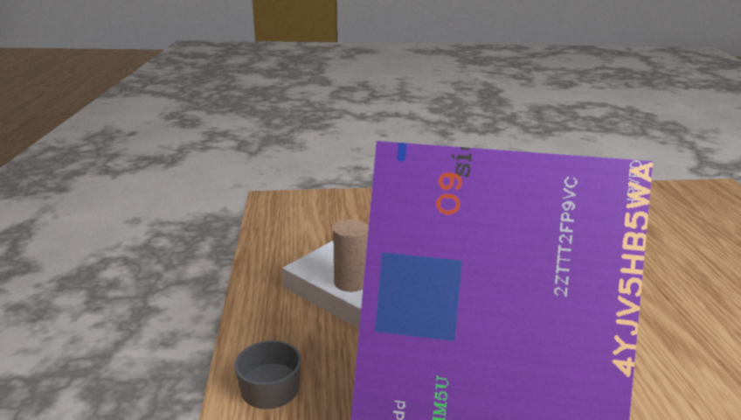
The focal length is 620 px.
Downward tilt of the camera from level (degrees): 27 degrees
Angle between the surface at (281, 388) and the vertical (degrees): 5 degrees
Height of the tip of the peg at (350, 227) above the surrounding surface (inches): 1.4in
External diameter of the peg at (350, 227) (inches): 0.8in
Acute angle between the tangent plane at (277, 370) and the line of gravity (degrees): 90 degrees
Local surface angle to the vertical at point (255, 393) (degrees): 5 degrees
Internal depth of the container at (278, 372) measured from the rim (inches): 0.5in
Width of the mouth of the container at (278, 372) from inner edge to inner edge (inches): 1.1in
